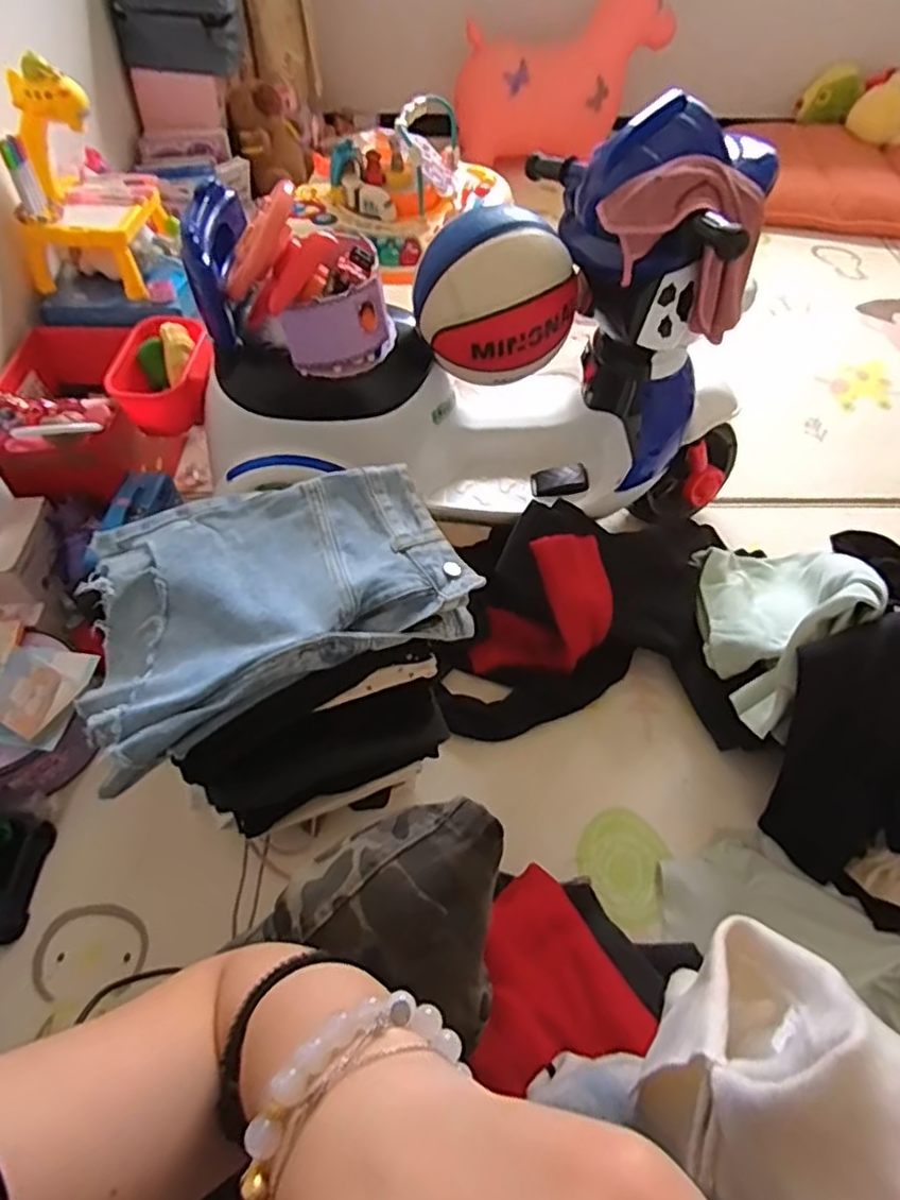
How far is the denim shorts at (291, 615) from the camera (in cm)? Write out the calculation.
Endpoints: (77, 710), (449, 542)
Real size ≈ 38.9 cm
Size in the image = √((449 - 77)² + (710 - 542)²) = 408 px
Focal length ≈ 680 px
Distance from the camera = focal length × real size / size in the image = 680 × 38.9 / 408 = 64.8 cm
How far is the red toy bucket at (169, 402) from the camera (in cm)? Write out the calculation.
Endpoints: (158, 316), (158, 436)
Real size ≈ 17.1 cm
Size in the image = 436 - 316 = 120 px
Distance from the camera = focal length × real size / size in the image = 680 × 17.1 / 120 = 96.9 cm
